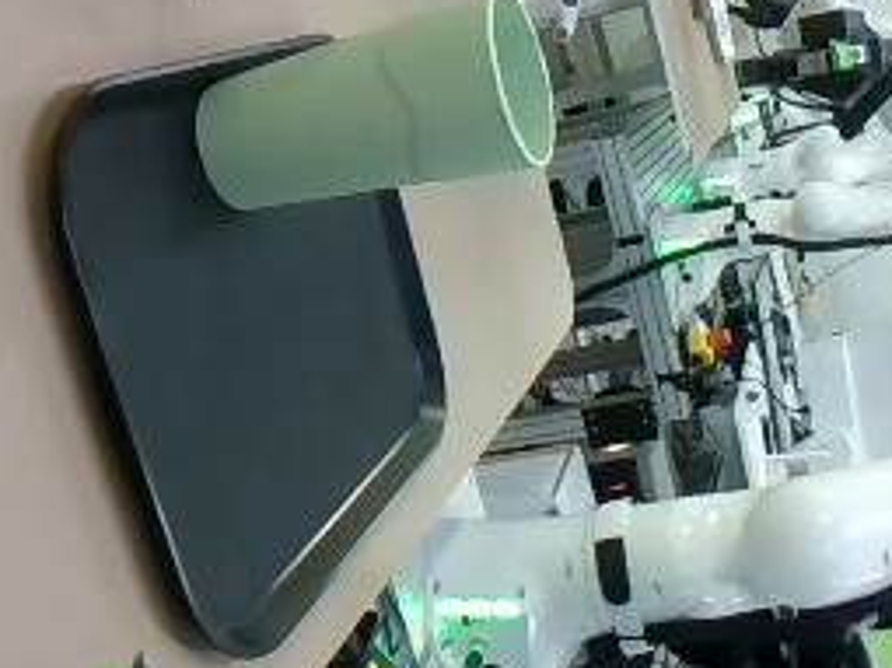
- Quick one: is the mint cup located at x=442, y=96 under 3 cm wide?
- no
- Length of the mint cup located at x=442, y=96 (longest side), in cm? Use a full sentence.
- In the real world, the longest dimension of the mint cup located at x=442, y=96 is about 17 cm.
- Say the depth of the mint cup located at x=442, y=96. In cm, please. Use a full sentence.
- Looking through the camera, the mint cup located at x=442, y=96 is about 55 cm away.
